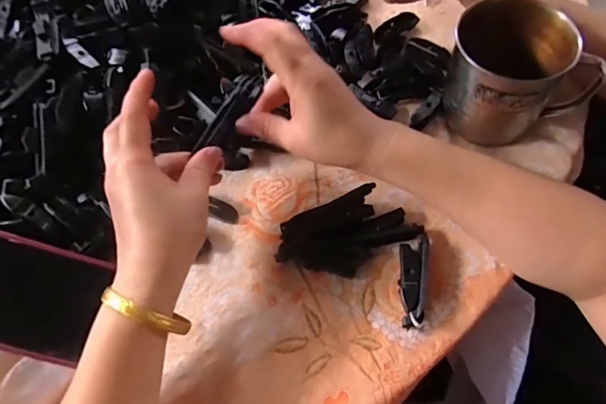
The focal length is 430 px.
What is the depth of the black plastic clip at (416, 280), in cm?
33.1
